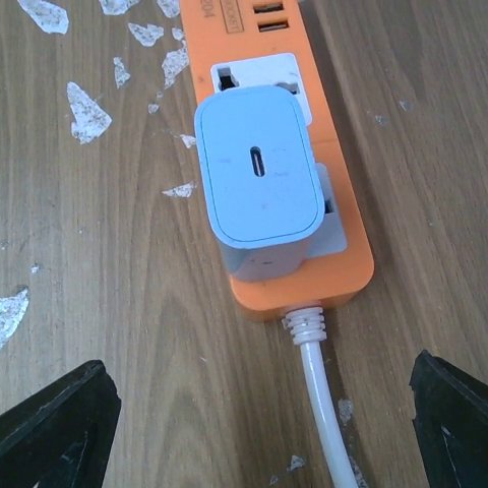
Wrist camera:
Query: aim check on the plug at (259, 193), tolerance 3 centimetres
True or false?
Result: False.
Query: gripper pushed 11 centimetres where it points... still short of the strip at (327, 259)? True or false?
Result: False.
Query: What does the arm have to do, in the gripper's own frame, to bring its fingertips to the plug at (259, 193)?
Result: The hand-frame displacement from the fingertips to the plug at (259, 193) is 0.1 centimetres to the left, 4.1 centimetres up and 1.8 centimetres forward.
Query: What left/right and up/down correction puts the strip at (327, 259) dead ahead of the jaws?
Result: The offset is 2.1 centimetres to the right and 0.9 centimetres up.
